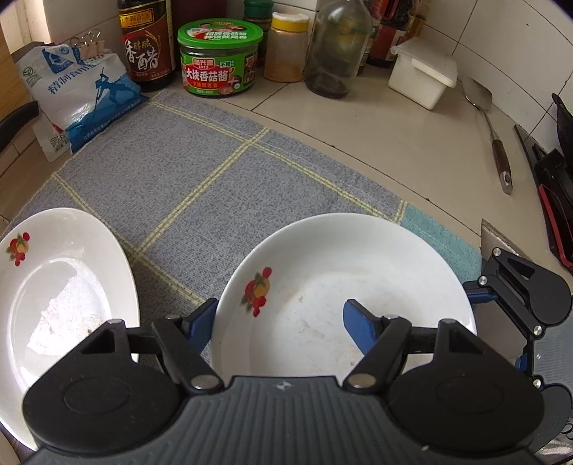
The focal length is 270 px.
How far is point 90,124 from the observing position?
0.721 feet

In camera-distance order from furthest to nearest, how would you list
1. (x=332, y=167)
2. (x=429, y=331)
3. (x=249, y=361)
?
(x=332, y=167) → (x=249, y=361) → (x=429, y=331)

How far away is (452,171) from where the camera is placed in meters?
0.289

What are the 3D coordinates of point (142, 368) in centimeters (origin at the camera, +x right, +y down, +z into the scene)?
(-3.9, 3.6, 6.0)

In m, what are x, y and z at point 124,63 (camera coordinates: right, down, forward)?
(-0.215, -0.239, 0.253)

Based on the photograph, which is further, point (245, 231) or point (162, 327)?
point (245, 231)

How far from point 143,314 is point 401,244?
0.612ft

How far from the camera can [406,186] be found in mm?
257

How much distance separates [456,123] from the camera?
36.5cm

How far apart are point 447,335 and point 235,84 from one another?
32.2 cm

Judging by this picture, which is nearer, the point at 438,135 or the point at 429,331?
the point at 429,331

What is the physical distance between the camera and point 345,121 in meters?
0.296

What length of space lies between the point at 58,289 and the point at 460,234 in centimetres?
37.4

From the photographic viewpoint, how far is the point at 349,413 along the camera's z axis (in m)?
0.049

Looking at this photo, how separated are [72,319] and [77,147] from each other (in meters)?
0.197

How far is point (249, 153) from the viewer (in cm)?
24.3

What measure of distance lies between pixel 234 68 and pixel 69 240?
248 mm

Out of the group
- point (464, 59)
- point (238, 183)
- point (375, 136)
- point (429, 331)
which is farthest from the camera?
point (464, 59)

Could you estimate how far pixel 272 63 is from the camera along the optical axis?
0.303 m

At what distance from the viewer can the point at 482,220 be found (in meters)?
0.258

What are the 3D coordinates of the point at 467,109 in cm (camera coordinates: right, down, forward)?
(39.2, -28.0, 41.8)

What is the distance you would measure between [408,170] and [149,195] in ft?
0.878

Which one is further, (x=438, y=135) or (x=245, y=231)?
(x=438, y=135)
